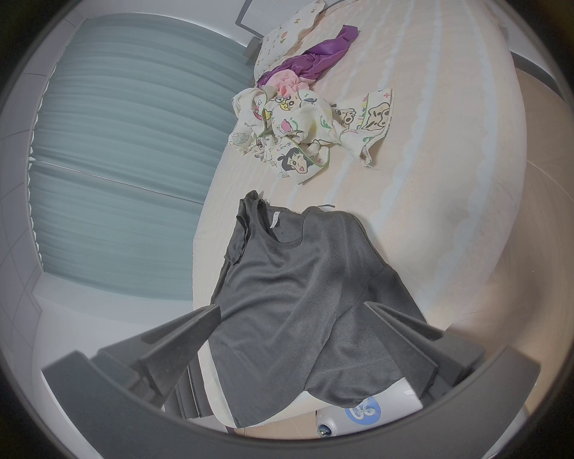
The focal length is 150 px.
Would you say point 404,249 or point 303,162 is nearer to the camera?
point 404,249

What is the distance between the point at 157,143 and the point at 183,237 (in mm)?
1072

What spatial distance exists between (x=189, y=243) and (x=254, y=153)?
70.37 inches

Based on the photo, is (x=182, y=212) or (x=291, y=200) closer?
(x=291, y=200)

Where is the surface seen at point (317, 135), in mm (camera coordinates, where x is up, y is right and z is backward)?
(135, 44, -199)

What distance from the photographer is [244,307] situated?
301 millimetres

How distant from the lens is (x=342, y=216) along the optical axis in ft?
0.503

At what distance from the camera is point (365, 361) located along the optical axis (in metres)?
0.105

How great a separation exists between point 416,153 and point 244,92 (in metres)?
0.350

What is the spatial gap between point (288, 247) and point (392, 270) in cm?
14.5

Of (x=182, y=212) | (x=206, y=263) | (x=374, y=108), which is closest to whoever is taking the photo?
(x=374, y=108)

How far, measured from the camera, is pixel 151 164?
3.657 ft

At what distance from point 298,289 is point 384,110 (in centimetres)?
25.8

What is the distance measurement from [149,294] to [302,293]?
272.1cm

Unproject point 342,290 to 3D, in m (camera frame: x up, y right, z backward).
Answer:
(-0.059, 0.054, -0.138)

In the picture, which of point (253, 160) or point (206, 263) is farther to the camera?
point (206, 263)

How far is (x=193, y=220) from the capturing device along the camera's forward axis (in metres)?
1.607

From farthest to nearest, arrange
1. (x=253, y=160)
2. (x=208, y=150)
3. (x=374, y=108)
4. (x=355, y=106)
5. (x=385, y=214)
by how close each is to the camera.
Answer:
(x=208, y=150) > (x=253, y=160) > (x=355, y=106) > (x=374, y=108) > (x=385, y=214)

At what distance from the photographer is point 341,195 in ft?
0.605

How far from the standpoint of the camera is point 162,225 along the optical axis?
1.454 m

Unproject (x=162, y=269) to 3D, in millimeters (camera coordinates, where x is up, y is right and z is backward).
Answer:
(-522, -1661, -1693)

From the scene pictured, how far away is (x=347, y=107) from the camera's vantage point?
19.3 cm

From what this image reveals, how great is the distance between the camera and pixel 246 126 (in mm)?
296
